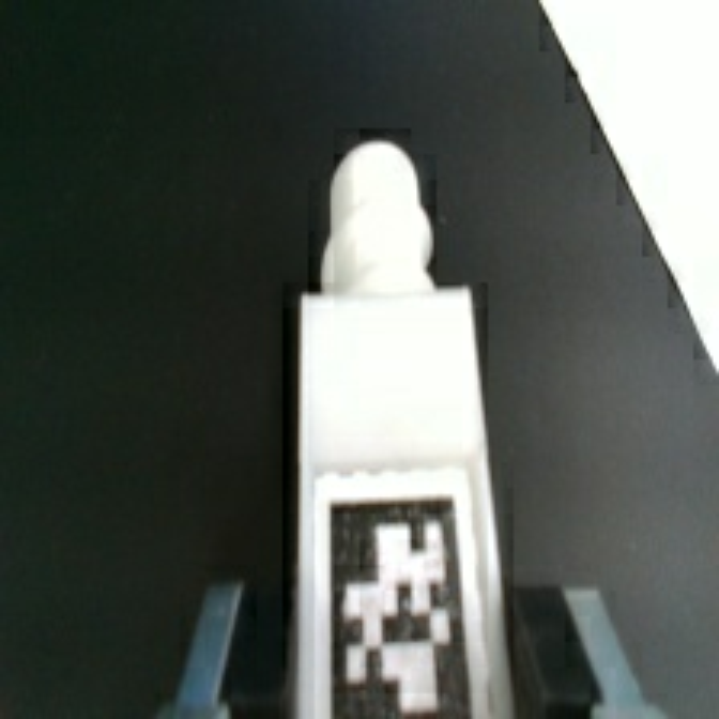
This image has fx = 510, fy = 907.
**Tell me if the spot at (203, 373) is nearer to the camera than 2 in. Yes or no?**
no

**How long would a straight line from the spot at (694, 515) to the spot at (425, 643) be in inches?**
3.2

**Say whether the spot at (425, 643) is located less than 1 in from the camera that shot this. Yes or no?**
no

